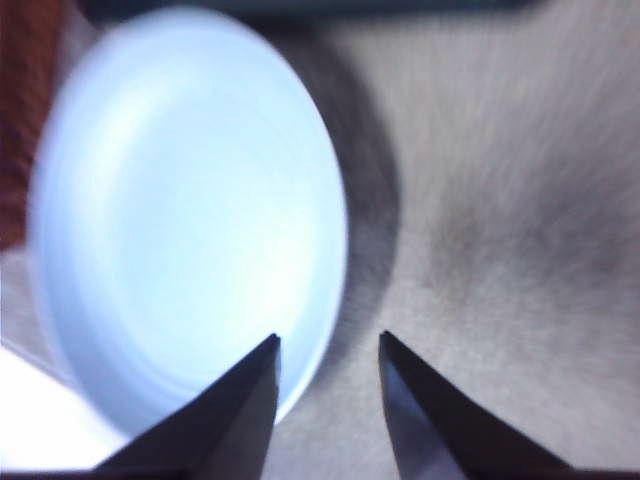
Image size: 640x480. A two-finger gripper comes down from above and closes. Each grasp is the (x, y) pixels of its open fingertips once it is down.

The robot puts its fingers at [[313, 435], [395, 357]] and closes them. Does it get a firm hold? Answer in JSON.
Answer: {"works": false, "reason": "slips"}

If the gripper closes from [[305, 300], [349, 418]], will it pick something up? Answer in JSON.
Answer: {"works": false, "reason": "slips"}

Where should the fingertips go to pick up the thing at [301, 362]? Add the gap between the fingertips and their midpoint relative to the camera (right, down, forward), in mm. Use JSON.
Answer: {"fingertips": [[251, 336], [383, 387]], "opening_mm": 64, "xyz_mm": [-7, 50, 185]}

